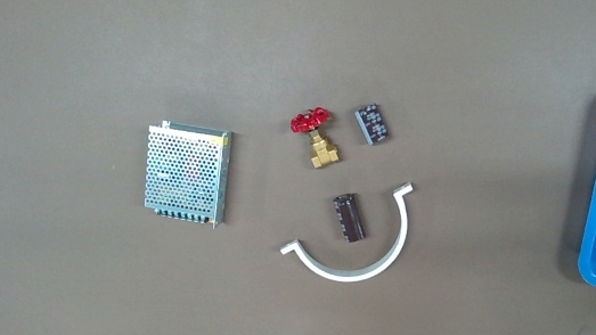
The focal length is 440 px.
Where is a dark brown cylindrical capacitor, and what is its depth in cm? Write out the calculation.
Location: (344, 203)
Endpoints: (343, 195), (355, 240)
Size in the image = √((355 - 343)² + (240 - 195)²) = 47 px
Actual size ≈ 6.3 cm
Depth = focal length · actual size / size in the image = 440 · 6.3 / 47 = 59.0 cm
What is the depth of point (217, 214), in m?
0.596
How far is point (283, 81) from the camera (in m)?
0.585
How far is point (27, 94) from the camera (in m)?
0.608
